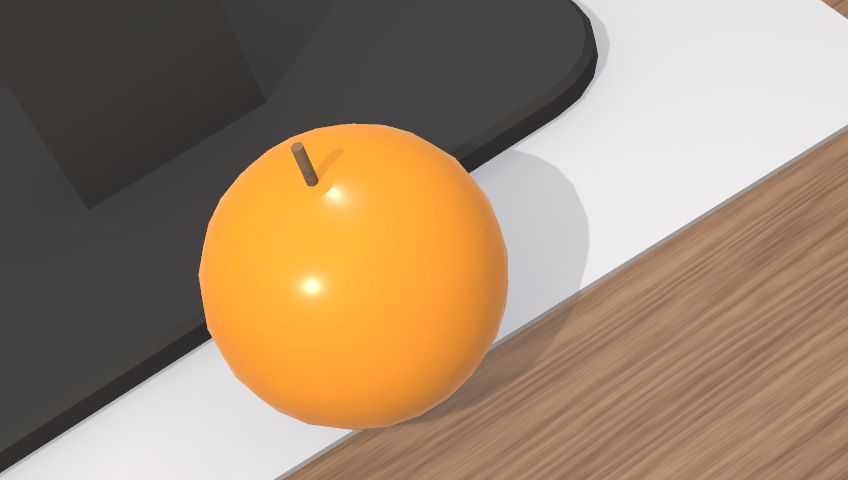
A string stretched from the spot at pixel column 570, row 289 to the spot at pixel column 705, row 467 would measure 2.2 inches.
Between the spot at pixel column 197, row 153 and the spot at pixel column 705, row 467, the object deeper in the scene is the spot at pixel column 197, row 153.
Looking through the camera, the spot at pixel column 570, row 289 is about 12.1 inches away.
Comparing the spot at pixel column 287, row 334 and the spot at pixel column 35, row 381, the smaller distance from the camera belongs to the spot at pixel column 287, row 334.
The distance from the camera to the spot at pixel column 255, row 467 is 11.7 inches.
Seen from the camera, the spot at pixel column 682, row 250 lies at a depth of 12.2 inches.
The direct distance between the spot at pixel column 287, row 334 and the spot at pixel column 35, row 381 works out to 3.5 inches.
